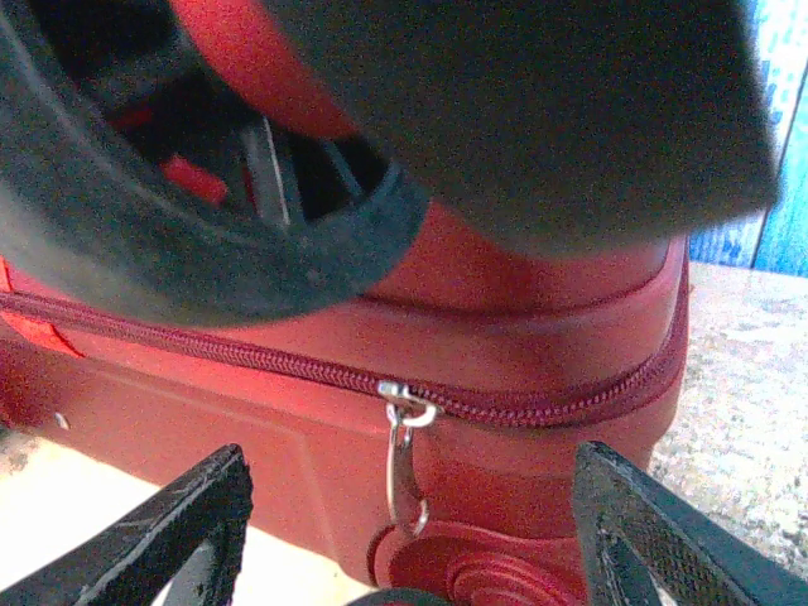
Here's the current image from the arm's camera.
Input: Are you pointing at the zipper at (509, 409) closely enough that the miss is under 1 centimeter?
Output: no
Input: how far the luggage at (431, 403) from gripper fingers
Reply in plain English.
Output: The luggage at (431, 403) is located 1.9 centimeters from the end effector's fingertips.
Input: How far away along the pointing direction is the zipper at (509, 409) from the gripper fingertips? Reply in plain English.
Output: Measured along the approach axis, the fingertips are short of the zipper at (509, 409) by 1.4 centimeters.
